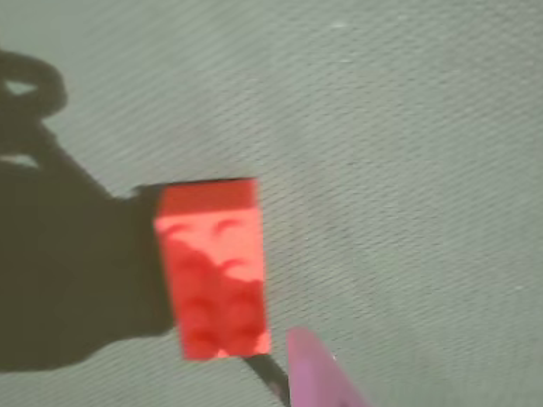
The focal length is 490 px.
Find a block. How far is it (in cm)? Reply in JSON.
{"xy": [208, 226], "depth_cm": 7.6}
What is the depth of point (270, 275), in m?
0.093
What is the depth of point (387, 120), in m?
0.079
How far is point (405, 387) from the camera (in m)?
0.107
